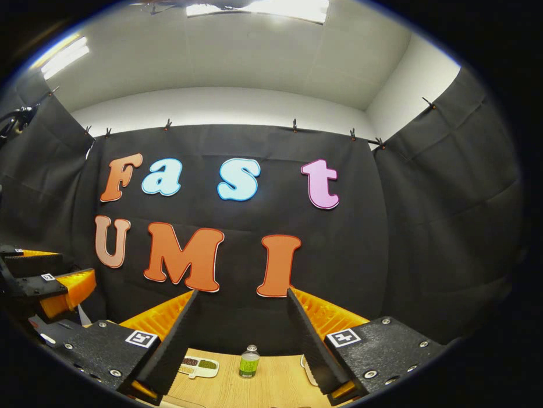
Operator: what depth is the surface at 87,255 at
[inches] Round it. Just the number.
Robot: 25
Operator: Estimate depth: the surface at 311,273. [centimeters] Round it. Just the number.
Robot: 74
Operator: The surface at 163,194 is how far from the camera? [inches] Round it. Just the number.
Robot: 31
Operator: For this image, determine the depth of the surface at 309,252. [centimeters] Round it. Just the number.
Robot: 78
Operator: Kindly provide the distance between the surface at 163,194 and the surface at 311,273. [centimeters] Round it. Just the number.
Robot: 81
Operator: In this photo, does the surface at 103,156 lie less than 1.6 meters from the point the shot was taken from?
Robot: Yes
